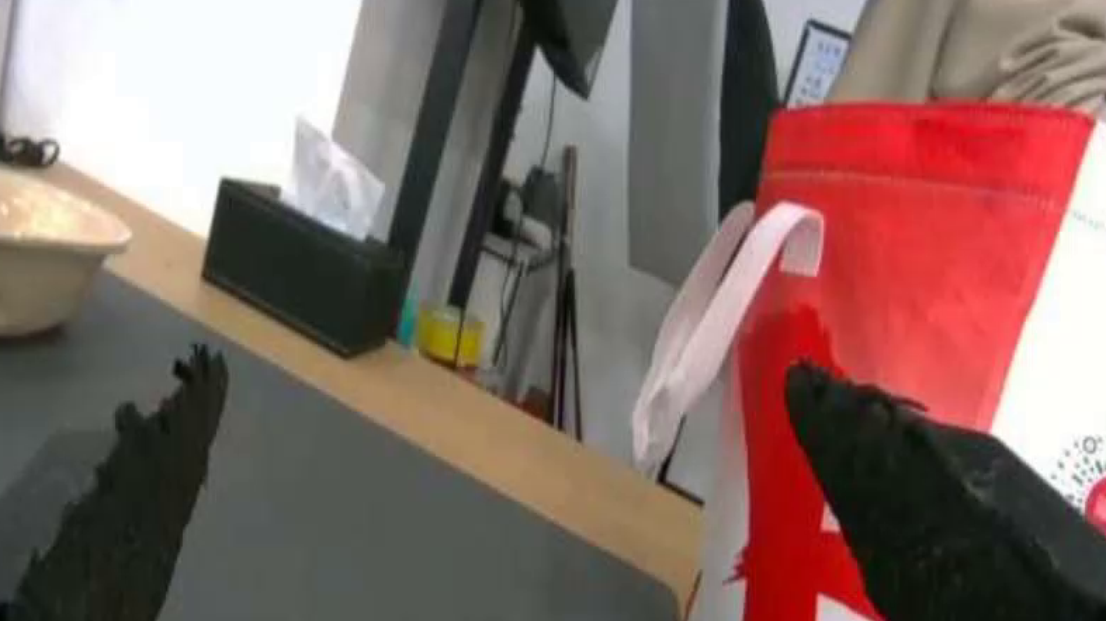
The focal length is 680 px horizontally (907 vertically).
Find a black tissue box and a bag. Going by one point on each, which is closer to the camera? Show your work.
Black tissue box: pixel (328, 284), depth ≈ 75.8 cm
Bag: pixel (952, 274), depth ≈ 24.9 cm
Comparison: 24.9 < 75.8
Closer to the camera: bag
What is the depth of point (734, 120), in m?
1.69
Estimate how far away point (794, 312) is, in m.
0.29
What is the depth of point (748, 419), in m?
0.31
